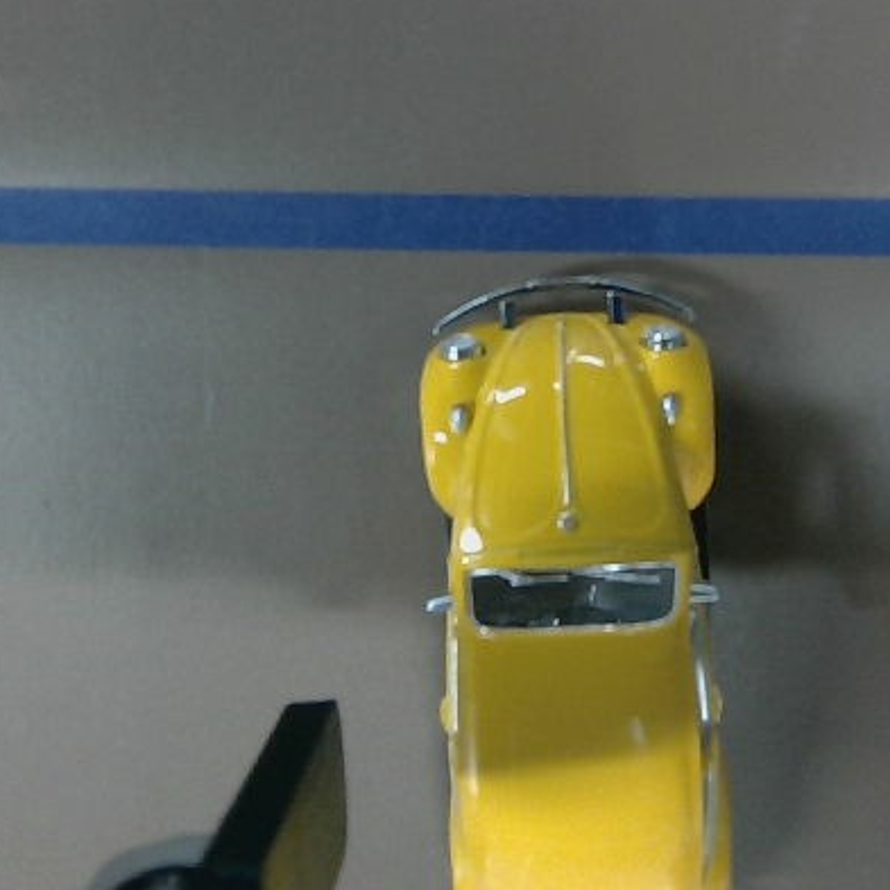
The arm brings its fingertips to the yellow beetle car by translating the gripper 1.1 cm to the left, 1.4 cm up and 0.3 cm back.
